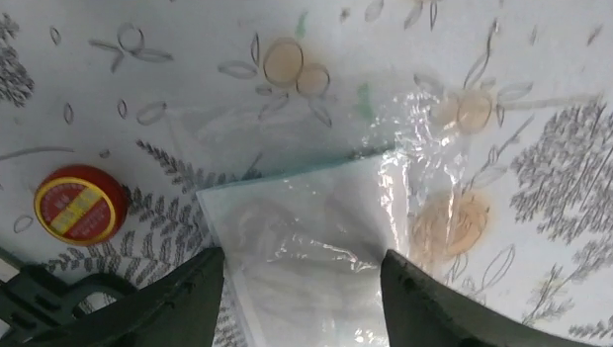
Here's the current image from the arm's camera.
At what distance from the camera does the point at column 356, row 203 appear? Approximately 141 mm
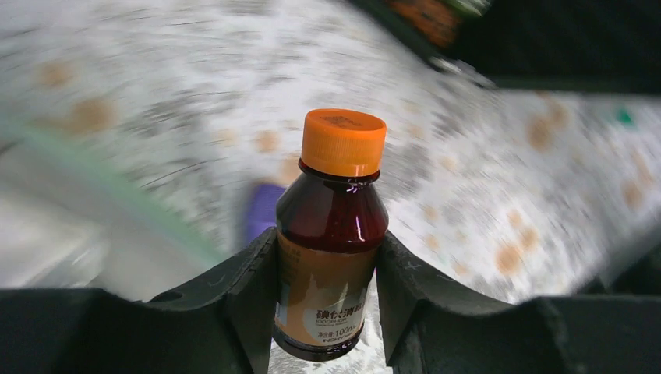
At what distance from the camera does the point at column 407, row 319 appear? Approximately 82 mm
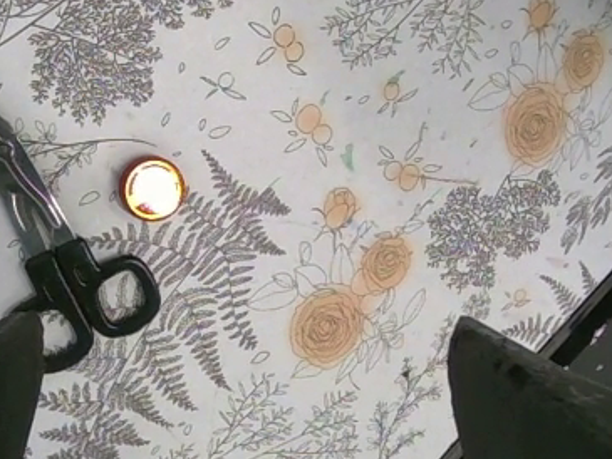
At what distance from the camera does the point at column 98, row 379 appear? Approximately 297 mm
